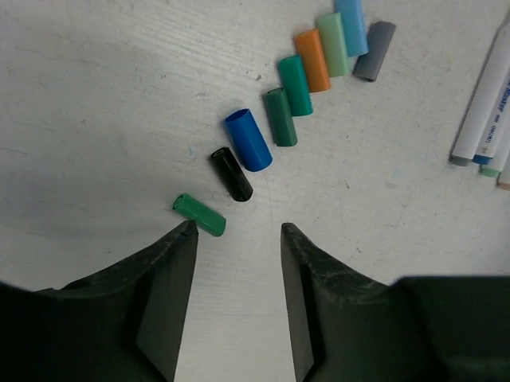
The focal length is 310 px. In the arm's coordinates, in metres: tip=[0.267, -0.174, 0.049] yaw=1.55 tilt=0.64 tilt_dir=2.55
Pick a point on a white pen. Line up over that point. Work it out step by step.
White pen: pixel (492, 77)
Where the gripper would land: (216, 202)
Gap right in the image: about 0.191 m
Gap up in the image: about 0.069 m
Image right, in the arm's axes = (cos(yaw), sin(yaw)) = (cos(1.55), sin(1.55)) = (0.021, 1.000)
Image up, in the arm's axes = (-sin(yaw), cos(yaw)) = (-1.000, 0.021)
Move = gap right * image right + gap up * image up = 0.191 * (0.021, 1.000) + 0.069 * (-1.000, 0.021) = (-0.065, 0.192) m
Goal = tip + move = (0.267, -0.174) + (-0.065, 0.192) = (0.202, 0.018) m
Length of the move = sqrt((-0.065)^2 + 0.192^2) = 0.203 m
Lined up before the move (within 0.02 m)? 0.203 >= 0.02, so no
